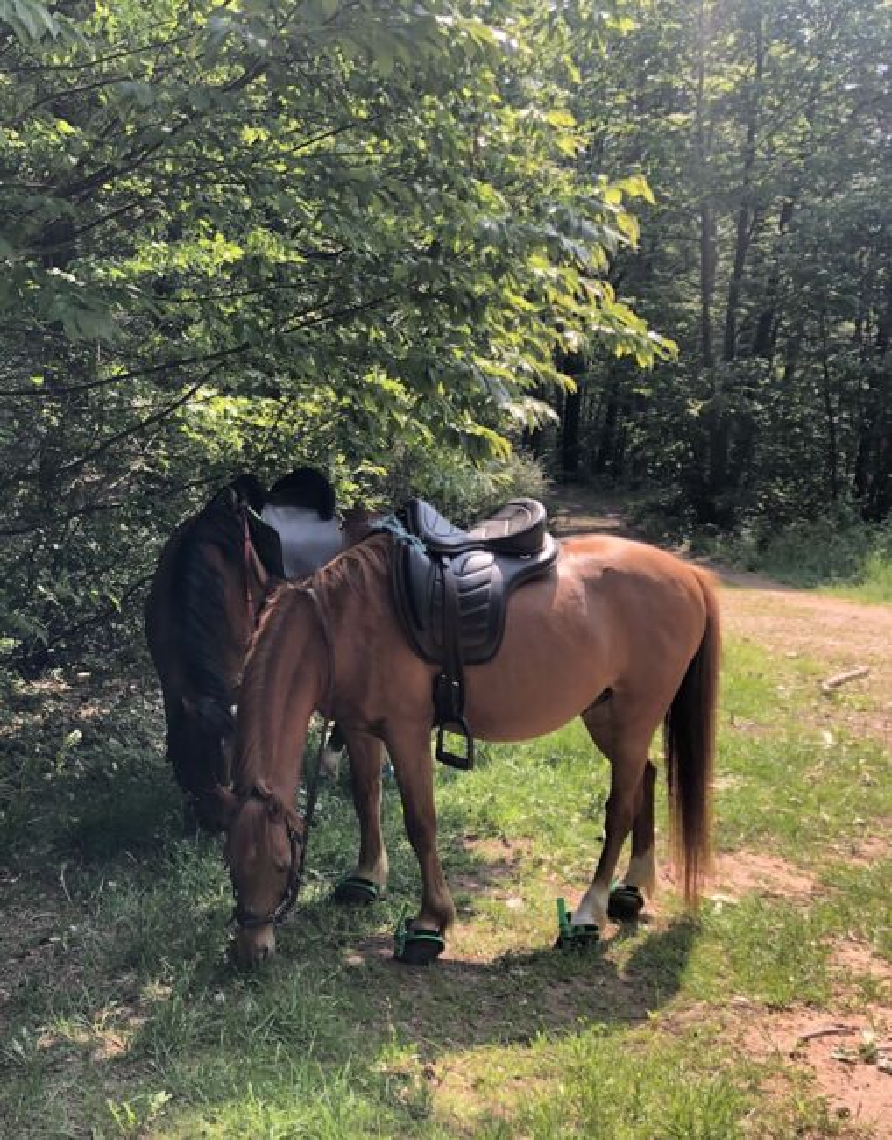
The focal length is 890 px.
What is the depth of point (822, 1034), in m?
2.828
